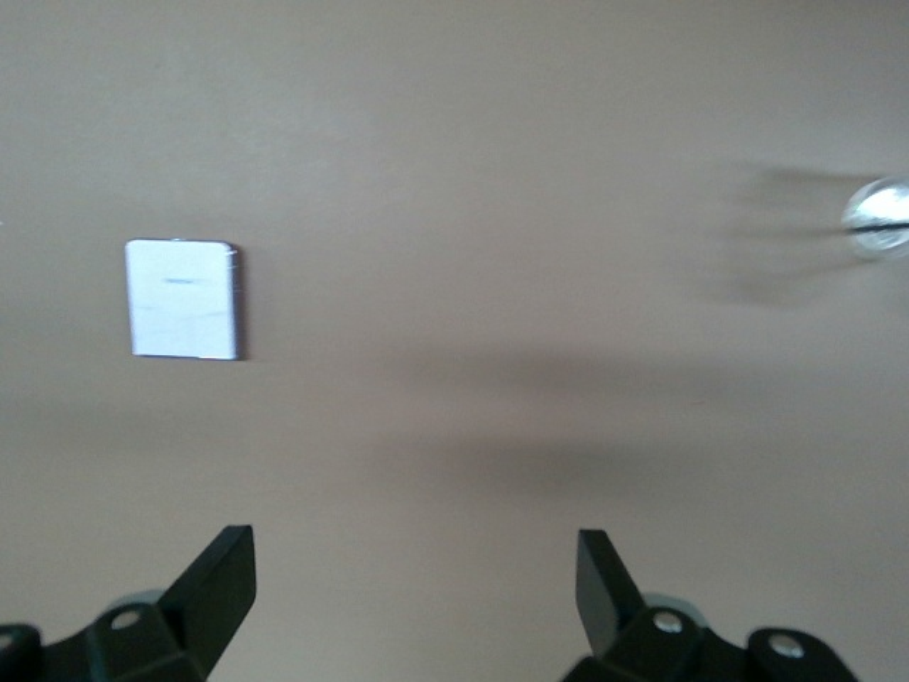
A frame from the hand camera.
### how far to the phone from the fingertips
308 mm

